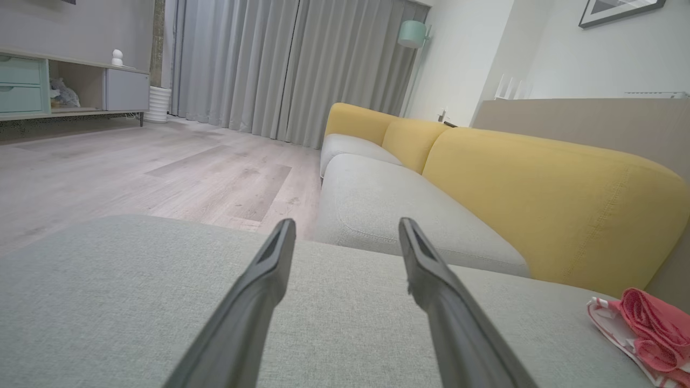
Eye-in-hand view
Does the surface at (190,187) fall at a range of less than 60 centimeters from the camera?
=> Nope.
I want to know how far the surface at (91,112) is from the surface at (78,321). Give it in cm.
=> 236 centimeters.
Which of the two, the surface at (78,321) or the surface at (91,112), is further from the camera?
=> The surface at (91,112).
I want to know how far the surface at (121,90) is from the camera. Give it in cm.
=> 201 centimeters.
